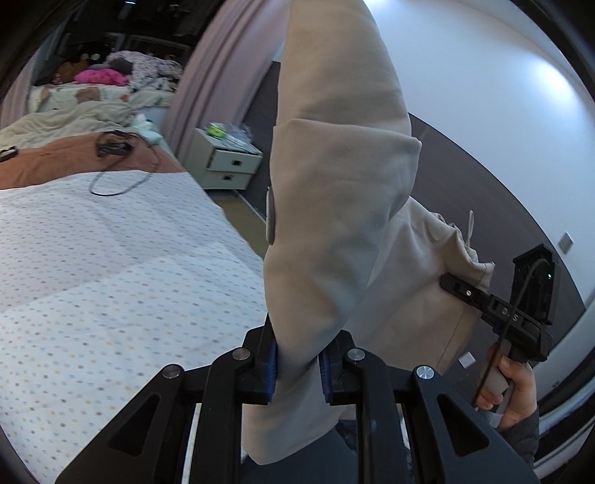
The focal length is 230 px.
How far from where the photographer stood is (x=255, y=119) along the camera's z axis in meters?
1.574

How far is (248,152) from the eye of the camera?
1.455 meters

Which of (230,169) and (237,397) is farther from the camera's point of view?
(230,169)

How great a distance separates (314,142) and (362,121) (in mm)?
23

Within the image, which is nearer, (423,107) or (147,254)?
(147,254)

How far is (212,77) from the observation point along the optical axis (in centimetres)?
111.6

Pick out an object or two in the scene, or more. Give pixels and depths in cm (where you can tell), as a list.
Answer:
- black cable [114, 149]
- bed [111, 242]: 43.5 cm
- brown blanket [74, 164]

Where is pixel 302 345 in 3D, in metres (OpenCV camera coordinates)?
(0.003, 0.037, 0.086)

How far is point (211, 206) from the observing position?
748 mm

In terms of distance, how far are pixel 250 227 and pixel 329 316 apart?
57.96 inches

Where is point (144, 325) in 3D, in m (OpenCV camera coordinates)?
(-0.280, 0.135, 0.343)

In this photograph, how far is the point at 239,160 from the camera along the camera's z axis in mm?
1415

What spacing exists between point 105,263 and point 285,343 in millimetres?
521

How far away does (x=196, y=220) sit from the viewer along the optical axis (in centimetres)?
65.8

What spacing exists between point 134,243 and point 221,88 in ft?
4.469

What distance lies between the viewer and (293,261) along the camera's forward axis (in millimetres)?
82

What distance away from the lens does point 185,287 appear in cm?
44.7
